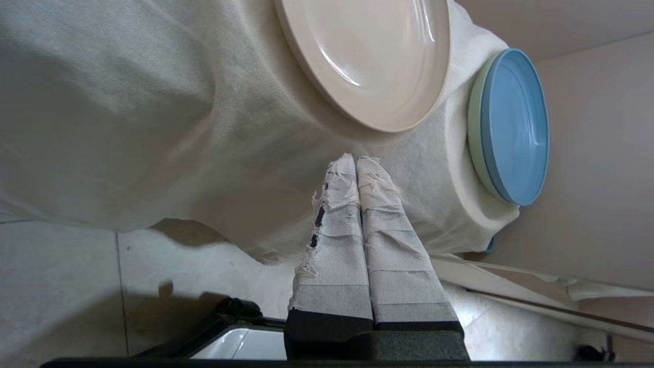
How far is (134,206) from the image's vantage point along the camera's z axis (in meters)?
0.30

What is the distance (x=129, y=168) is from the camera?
24.5cm

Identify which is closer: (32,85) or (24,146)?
(32,85)

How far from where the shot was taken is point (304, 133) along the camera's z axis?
23.4 centimetres

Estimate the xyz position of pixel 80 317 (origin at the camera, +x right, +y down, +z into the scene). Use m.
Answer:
(-0.399, 0.208, 0.532)

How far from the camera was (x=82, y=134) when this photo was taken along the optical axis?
206mm

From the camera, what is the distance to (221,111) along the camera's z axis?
205mm

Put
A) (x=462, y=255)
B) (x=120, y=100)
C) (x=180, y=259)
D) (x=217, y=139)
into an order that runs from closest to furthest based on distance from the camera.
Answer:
(x=120, y=100) < (x=217, y=139) < (x=462, y=255) < (x=180, y=259)

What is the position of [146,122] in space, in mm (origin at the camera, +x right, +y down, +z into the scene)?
(-113, -41, 206)

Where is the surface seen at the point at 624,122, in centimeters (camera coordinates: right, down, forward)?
(40.3, -8.9, 44.6)

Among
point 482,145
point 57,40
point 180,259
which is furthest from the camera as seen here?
point 180,259

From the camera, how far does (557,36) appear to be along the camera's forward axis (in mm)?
509

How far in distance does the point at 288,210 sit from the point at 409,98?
155 millimetres

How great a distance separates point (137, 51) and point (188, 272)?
55.8 centimetres

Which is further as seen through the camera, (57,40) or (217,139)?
(217,139)

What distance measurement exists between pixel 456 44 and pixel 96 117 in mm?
344

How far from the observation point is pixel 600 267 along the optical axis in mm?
412

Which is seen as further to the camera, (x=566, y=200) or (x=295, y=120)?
(x=566, y=200)

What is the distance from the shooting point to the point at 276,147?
9.56 inches

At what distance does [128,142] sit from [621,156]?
56.3 centimetres

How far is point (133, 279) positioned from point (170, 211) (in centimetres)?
34.1

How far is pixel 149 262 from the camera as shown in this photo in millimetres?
606

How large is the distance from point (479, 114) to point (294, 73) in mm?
243
